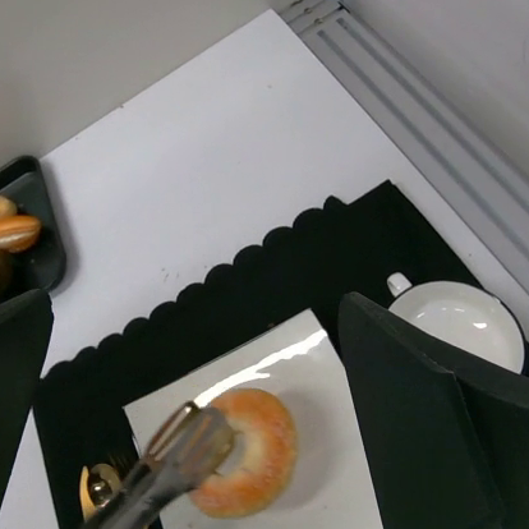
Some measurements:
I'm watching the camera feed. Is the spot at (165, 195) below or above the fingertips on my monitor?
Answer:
Above
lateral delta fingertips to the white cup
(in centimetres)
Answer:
21 cm right
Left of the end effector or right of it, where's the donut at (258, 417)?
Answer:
Right
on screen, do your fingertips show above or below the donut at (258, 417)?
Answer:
Above
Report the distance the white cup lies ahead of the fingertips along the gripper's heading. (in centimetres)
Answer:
14 cm
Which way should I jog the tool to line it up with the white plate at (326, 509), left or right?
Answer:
Right
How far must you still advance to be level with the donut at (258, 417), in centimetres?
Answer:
6 cm
